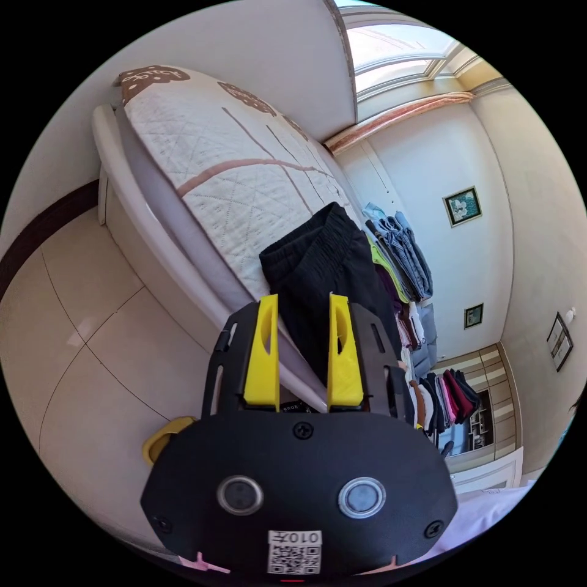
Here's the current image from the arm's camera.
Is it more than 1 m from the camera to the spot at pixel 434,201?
Yes
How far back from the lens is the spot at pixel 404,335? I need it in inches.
Approximately 45.4 in
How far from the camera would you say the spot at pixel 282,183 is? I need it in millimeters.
Approximately 317 mm
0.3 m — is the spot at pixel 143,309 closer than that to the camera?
No
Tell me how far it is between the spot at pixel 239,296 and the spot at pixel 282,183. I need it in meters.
Approximately 0.253 m
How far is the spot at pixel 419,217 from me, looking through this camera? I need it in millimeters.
Approximately 2287 mm
